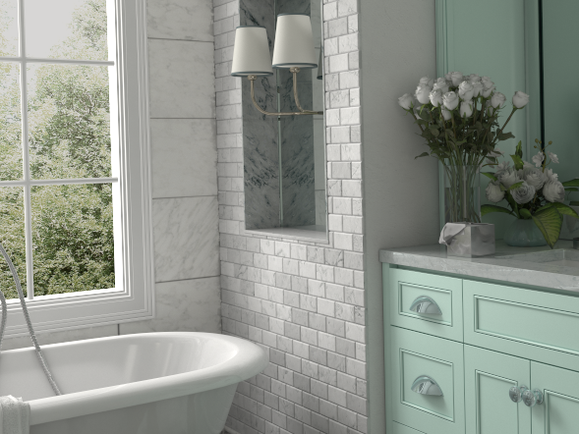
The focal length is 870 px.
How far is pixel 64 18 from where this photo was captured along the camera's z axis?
29.2ft

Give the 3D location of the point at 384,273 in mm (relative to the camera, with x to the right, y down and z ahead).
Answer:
(351, 207, 3195)

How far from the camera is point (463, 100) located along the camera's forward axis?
9.62ft

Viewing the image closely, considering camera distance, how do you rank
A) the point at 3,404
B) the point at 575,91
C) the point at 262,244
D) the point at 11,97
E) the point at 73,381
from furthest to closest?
the point at 11,97
the point at 262,244
the point at 73,381
the point at 575,91
the point at 3,404

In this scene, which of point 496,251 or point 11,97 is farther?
point 11,97

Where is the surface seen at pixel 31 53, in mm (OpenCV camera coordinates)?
(-2522, -1615, 8752)

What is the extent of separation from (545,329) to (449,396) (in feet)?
1.73

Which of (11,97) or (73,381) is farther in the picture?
(11,97)

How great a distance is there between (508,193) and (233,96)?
1443 millimetres

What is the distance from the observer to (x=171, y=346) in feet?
12.1

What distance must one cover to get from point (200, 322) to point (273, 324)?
532 millimetres

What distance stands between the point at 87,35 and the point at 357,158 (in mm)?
6490

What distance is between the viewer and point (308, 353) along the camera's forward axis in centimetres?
355

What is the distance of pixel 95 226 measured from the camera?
9.16 m

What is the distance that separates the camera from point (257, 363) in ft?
10.6

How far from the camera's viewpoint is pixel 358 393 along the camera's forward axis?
10.7 ft

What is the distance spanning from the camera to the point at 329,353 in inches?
134

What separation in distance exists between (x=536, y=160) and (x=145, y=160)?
179cm

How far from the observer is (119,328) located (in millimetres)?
3998

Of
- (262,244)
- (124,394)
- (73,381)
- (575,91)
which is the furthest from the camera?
(262,244)

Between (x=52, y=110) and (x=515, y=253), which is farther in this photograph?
(x=52, y=110)

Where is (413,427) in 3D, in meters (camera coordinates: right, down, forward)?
(0.44, 0.75, 3.10)

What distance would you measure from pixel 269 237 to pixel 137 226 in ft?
2.11
